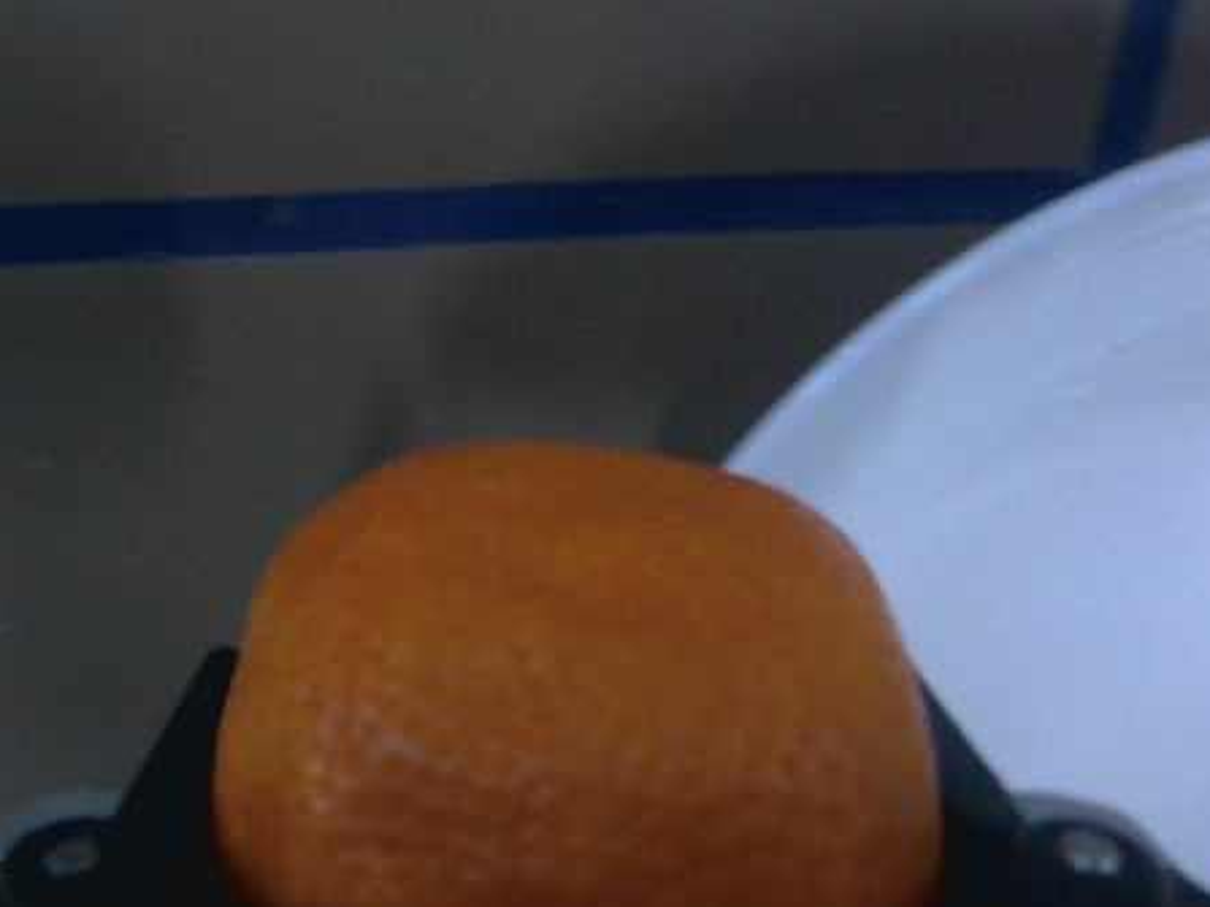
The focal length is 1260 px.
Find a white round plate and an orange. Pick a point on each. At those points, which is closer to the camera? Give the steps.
White round plate: pixel (1048, 442), depth ≈ 22.1 cm
Orange: pixel (567, 694), depth ≈ 10.6 cm
Comparison: 10.6 < 22.1
Closer to the camera: orange
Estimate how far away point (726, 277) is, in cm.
21.7
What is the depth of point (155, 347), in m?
0.212
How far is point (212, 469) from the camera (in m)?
0.222
